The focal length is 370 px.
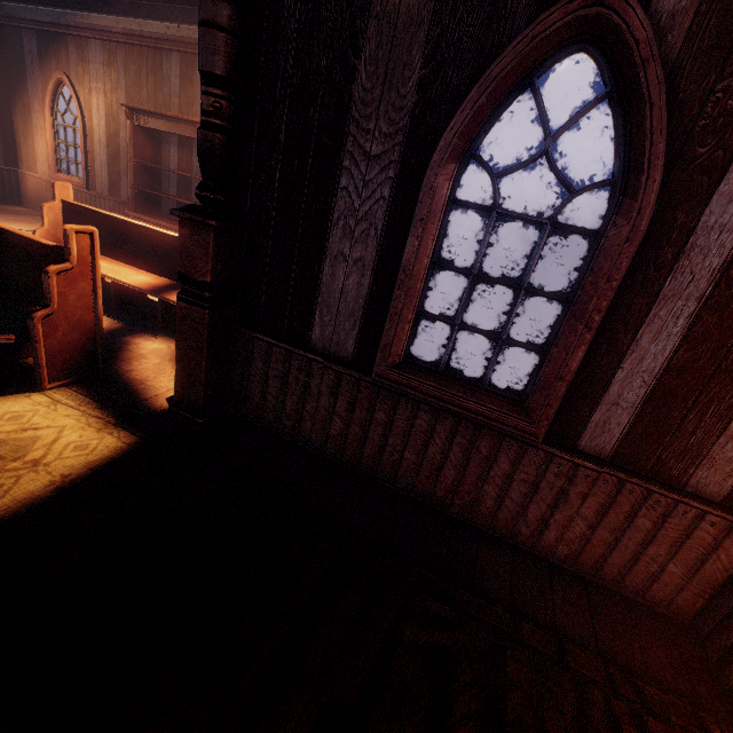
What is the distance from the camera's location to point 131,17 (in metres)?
6.84

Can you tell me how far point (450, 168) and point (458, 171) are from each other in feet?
0.24

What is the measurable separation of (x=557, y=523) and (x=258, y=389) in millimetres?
2480

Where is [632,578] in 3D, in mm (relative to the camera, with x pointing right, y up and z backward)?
(1767, -1410, -2432)

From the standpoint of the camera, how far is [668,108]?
1748 millimetres

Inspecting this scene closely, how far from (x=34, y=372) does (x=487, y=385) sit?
3.48m

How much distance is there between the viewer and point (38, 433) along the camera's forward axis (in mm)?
2537

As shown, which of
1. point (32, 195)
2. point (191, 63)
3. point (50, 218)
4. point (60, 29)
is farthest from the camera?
point (32, 195)

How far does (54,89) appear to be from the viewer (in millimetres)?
8016

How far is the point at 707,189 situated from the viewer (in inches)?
70.1

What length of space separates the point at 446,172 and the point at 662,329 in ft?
4.87

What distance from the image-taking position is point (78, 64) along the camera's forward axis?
766cm

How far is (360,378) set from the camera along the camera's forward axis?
274cm

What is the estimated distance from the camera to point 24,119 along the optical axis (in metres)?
8.66

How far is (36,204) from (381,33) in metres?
11.3

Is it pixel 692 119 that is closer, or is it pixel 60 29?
pixel 692 119

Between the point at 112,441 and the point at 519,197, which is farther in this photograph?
the point at 519,197

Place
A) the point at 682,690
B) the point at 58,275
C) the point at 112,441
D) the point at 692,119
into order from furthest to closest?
1. the point at 58,275
2. the point at 112,441
3. the point at 682,690
4. the point at 692,119

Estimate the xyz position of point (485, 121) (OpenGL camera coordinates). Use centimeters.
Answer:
(65, 134, -201)

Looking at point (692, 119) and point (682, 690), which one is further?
point (682, 690)

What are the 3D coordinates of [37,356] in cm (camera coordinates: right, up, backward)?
(-255, 8, -284)

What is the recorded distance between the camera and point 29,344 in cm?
334

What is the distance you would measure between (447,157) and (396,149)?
0.34 meters
